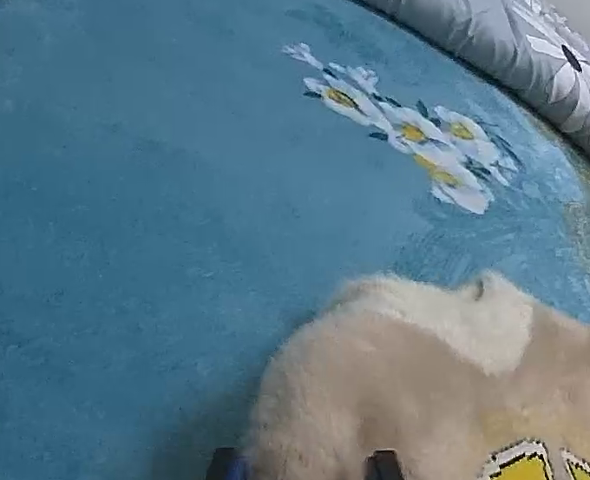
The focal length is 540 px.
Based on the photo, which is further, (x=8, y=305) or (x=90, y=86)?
(x=90, y=86)

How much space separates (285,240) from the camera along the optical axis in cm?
25.3

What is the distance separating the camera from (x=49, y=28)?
263 mm

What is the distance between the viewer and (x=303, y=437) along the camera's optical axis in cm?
14.3

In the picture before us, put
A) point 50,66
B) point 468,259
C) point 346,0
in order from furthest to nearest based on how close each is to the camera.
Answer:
point 346,0
point 468,259
point 50,66

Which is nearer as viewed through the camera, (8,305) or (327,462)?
(327,462)

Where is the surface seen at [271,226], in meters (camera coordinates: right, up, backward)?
(-0.011, 0.006, -0.253)

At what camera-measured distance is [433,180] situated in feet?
1.227

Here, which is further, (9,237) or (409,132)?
(409,132)

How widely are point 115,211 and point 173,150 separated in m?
0.053

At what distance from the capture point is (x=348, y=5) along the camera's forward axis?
19.82 inches

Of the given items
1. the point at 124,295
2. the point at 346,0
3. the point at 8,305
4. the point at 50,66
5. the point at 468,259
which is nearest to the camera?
the point at 8,305

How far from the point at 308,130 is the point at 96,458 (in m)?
0.234

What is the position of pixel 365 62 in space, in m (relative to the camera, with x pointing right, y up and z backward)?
(0.060, 0.154, -0.440)

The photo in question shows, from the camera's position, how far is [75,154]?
21.8 cm

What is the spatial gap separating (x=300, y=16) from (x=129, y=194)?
0.281 metres

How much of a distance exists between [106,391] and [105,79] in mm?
170

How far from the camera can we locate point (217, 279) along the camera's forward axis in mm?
216

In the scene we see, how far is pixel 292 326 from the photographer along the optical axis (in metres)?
0.221

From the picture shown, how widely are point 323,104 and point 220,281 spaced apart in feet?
0.607

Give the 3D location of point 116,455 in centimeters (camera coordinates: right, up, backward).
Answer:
(-5.6, -6.6, -15.0)

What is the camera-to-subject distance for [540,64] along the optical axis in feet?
1.897

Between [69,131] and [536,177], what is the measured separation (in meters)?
0.434
